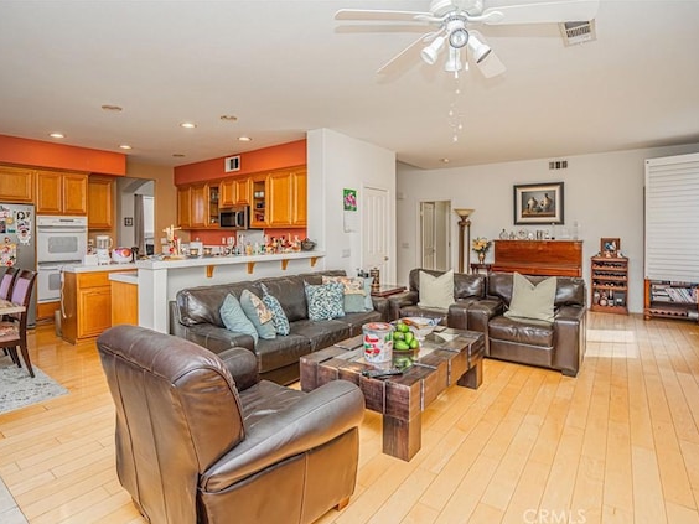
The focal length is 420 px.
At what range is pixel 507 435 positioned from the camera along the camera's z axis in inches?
107

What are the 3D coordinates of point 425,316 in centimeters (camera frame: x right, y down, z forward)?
(84, 60, 456)

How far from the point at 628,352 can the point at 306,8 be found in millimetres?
4613

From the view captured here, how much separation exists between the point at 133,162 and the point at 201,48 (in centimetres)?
534

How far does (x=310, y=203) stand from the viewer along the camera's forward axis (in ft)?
18.1

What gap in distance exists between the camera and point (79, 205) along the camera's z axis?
20.3 ft

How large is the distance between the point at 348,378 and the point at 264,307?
4.18ft

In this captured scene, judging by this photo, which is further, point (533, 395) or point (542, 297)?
point (542, 297)

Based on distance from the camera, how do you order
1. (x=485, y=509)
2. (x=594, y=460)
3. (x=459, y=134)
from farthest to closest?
(x=459, y=134) → (x=594, y=460) → (x=485, y=509)

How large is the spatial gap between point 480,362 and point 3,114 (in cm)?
546

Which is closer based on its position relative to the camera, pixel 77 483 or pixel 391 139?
pixel 77 483

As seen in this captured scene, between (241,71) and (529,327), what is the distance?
3428mm

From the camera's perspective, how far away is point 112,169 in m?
6.52

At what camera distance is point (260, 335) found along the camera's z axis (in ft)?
11.2

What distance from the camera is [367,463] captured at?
2.39 m

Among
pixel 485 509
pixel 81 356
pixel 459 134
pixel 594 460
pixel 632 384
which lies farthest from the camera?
pixel 459 134

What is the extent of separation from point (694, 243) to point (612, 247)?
1.22 metres

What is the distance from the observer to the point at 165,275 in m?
3.82

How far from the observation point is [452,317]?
4396 millimetres

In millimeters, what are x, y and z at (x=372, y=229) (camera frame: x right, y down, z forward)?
(348, -486, 6302)

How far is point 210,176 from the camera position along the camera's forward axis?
291 inches

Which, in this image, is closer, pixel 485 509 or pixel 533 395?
pixel 485 509

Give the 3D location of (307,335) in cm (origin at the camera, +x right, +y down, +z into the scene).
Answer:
(-36, 63, 361)
